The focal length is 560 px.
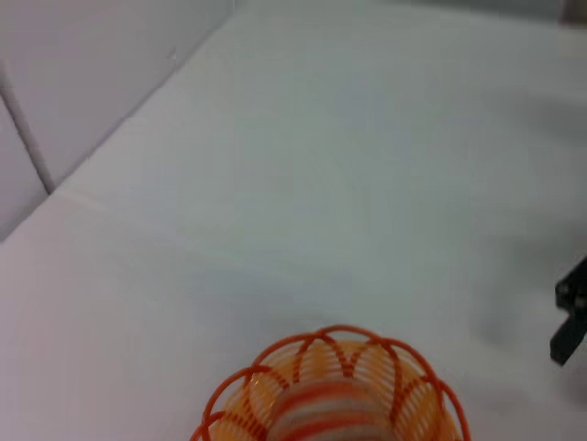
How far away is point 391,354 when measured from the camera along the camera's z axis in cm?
29.2

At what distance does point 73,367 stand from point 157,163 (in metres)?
0.190

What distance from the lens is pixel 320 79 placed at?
547 mm

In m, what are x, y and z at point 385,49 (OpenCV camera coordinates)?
(0.102, -0.180, 0.583)

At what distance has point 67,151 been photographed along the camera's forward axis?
448mm

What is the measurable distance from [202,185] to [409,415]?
0.245 meters

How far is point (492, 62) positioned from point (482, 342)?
0.327 meters

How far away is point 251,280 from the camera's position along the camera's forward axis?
37.8 cm

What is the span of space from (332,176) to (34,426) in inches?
10.58

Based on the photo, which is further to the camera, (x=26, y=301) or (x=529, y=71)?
(x=529, y=71)

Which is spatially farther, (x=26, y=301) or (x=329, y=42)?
(x=329, y=42)

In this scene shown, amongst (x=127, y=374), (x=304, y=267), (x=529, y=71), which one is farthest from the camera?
(x=529, y=71)

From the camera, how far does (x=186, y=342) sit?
1.134 feet

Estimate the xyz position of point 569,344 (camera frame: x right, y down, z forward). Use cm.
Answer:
(14.1, 6.1, 28.3)

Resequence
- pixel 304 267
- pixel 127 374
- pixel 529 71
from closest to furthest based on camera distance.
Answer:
pixel 127 374 < pixel 304 267 < pixel 529 71

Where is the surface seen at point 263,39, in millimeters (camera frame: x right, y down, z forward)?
(-26, -199, 607)

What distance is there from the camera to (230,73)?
560 millimetres

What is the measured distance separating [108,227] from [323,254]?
16.1cm

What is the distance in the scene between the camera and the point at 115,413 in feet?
1.032

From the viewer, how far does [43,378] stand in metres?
0.331

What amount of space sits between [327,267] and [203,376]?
0.365 feet

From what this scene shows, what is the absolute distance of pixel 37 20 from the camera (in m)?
0.382

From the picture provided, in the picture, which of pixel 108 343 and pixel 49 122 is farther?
pixel 49 122
